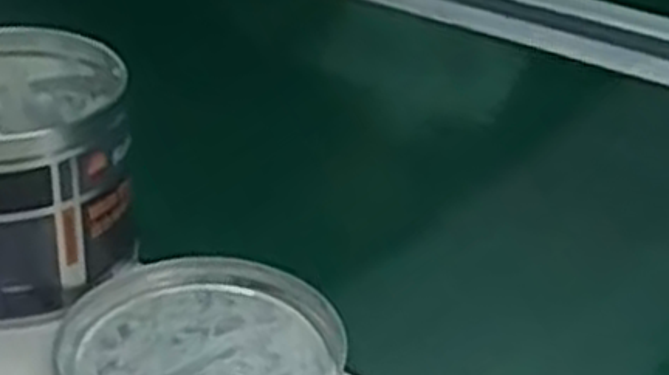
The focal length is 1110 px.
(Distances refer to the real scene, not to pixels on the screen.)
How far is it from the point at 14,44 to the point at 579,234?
31.5 cm

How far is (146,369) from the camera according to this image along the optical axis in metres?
0.499

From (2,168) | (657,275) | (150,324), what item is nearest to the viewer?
(2,168)

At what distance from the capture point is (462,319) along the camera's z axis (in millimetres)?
555

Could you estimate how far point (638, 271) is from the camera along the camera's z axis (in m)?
0.583

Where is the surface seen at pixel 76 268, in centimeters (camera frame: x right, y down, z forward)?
(-12.3, 3.9, 52.3)

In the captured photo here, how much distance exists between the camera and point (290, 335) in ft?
1.716

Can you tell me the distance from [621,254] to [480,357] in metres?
0.110

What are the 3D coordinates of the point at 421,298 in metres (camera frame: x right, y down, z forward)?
(0.043, 0.055, 0.561)

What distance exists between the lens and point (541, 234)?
60.8 centimetres

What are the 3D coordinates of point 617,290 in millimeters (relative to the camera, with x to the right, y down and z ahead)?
(141, 52, 574)

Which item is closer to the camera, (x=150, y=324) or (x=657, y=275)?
(x=150, y=324)

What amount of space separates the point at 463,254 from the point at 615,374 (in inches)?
4.23

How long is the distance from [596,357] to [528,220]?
10.2 centimetres

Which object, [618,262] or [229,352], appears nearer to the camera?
[229,352]

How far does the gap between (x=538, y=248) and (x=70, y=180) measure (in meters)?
0.253

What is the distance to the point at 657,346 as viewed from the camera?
21.09 inches

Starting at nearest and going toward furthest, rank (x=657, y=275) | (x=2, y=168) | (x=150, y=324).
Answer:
(x=2, y=168), (x=150, y=324), (x=657, y=275)

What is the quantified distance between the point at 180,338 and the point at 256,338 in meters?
0.036

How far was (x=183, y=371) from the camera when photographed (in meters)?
0.500

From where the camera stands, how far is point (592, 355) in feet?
1.771

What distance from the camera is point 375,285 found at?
56.3cm
